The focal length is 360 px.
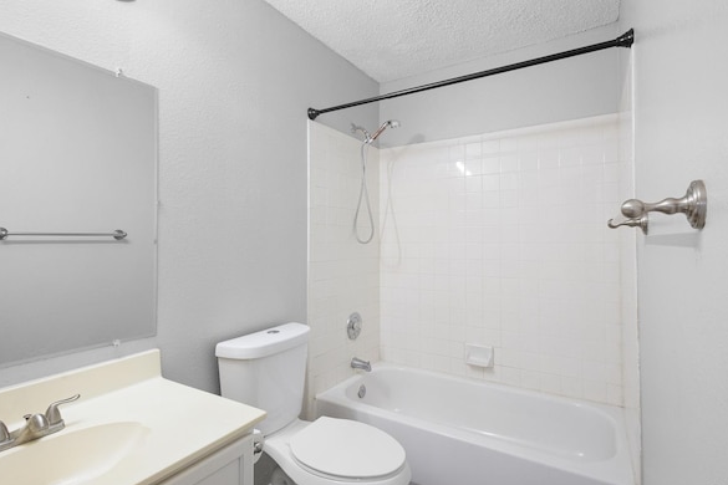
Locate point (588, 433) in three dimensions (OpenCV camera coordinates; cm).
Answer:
(116, 99, 187)

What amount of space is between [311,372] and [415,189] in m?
1.37

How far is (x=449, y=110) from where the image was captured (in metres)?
2.39

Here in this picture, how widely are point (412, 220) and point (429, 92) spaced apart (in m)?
0.90

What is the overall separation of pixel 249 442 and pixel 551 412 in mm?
1730

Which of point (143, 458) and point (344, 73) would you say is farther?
point (344, 73)

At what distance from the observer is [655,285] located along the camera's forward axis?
94 centimetres

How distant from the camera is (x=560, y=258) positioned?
2.05 metres

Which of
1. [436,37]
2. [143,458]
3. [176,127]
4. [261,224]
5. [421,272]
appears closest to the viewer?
[143,458]

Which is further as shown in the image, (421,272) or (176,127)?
(421,272)

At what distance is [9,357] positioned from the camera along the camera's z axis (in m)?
0.98

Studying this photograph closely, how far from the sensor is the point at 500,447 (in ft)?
5.05

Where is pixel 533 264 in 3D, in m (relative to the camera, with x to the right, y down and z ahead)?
(1.01, 0.13, 2.12)

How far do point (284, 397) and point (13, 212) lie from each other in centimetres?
114

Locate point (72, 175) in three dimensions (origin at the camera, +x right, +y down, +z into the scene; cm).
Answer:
(-89, -20, 110)

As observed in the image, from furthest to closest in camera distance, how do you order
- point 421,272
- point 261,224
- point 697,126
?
point 421,272 > point 261,224 > point 697,126

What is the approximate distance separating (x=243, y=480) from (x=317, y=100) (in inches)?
72.7

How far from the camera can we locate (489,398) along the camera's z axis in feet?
7.11

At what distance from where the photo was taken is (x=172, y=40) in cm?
136

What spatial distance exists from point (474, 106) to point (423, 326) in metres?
1.50

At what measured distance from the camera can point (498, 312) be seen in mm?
2220

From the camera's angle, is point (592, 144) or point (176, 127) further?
point (592, 144)

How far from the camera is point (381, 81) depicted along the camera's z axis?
264 cm
